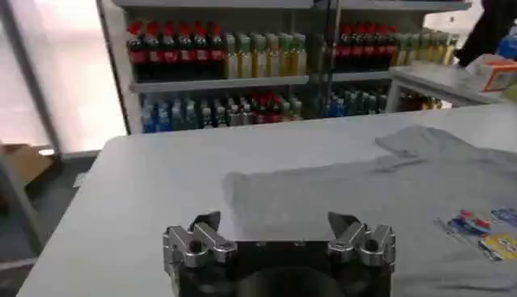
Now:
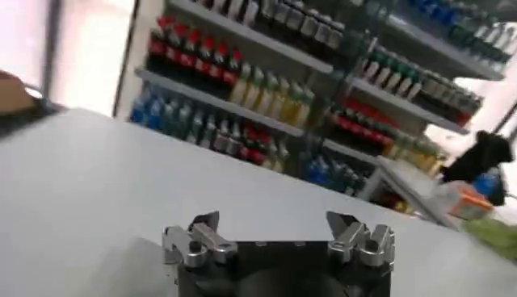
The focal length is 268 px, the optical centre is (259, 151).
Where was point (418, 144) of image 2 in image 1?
[423, 38]
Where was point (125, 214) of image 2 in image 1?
[216, 207]
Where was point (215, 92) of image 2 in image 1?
[210, 75]
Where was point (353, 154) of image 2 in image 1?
[364, 77]
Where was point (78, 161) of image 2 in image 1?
[148, 182]
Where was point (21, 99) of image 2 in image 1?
[39, 163]
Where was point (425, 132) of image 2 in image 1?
[425, 25]
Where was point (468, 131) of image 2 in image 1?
[471, 3]
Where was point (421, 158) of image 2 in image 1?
[430, 51]
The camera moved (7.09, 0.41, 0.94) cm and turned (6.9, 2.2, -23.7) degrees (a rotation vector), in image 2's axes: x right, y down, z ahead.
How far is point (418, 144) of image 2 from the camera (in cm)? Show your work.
Same point in image 1: (423, 38)
Lens distortion: small
Without the rotation = (423, 38) rotated by (-6.9, -2.2, 23.7) degrees = (429, 144)
Shift in x = 429 - 418 = 11 px
Pixels from centre = 429 - 259 = 170 px
Depth = (focal length * move right - pixels from centre * move ahead) / shift = (268 * 7.09 - 170 * 0.94) / 11 = (1900.12 - 159.8) / 11 = 1740.32 / 11 = 158.2 cm
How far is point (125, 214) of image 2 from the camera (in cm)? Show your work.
Same point in image 1: (216, 207)
Lens distortion: small
Without the rotation = (216, 207) rotated by (-6.9, -2.2, 23.7) degrees = (178, 216)
Shift in x = 178 - 125 = 53 px
Pixels from centre = 178 - 259 = -81 px
Depth = (focal length * move right - pixels from centre * move ahead) / shift = (268 * 7.09 - (-81) * 0.94) / 53 = (1900.12 - (-76.14)) / 53 = 1976.26 / 53 = 37.3 cm
